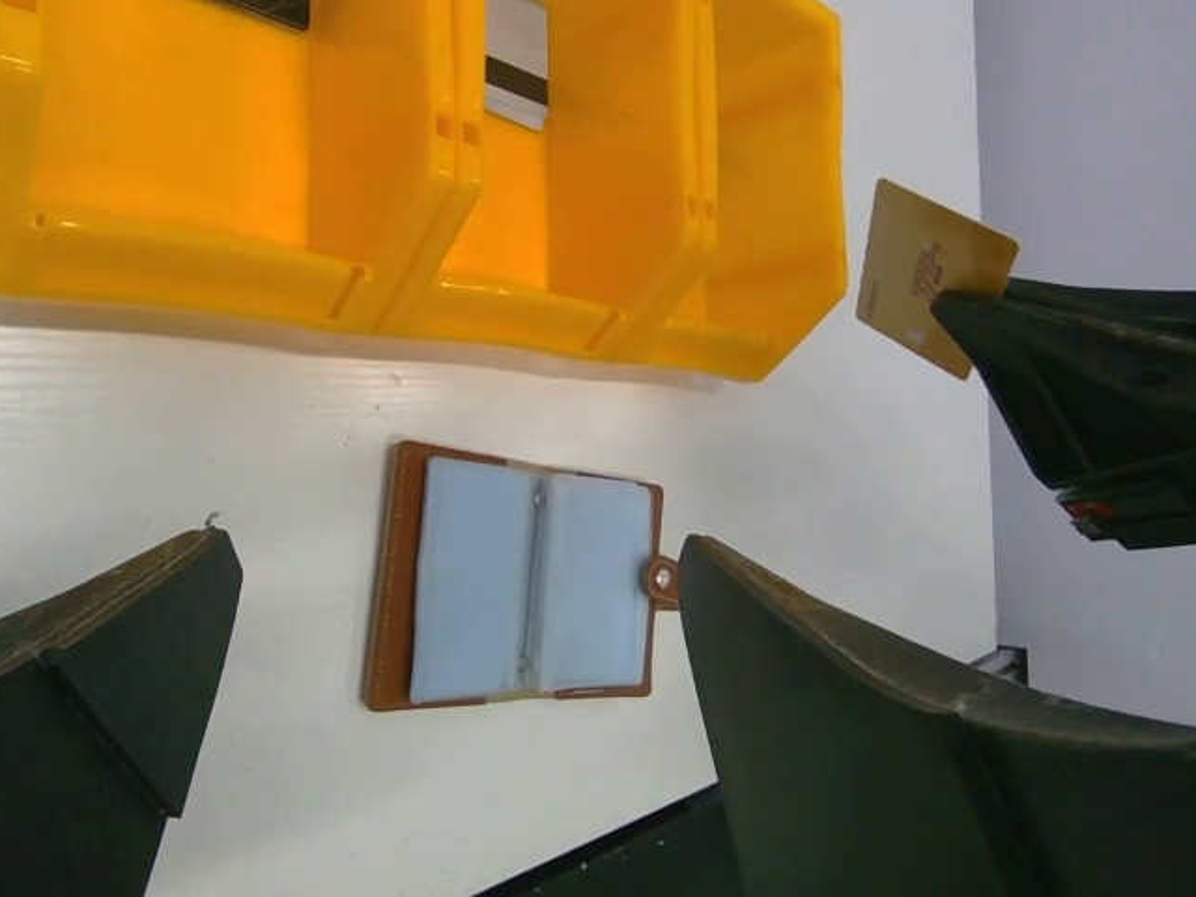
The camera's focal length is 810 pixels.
Quick check: width of the card holder located at (x=526, y=578)? Reply in plain English. Answer: 101 millimeters
Of the card holder located at (x=526, y=578) and the tan-gold credit card, which sits deeper in the scene? Reply in plain English. Answer: The card holder, I'd say.
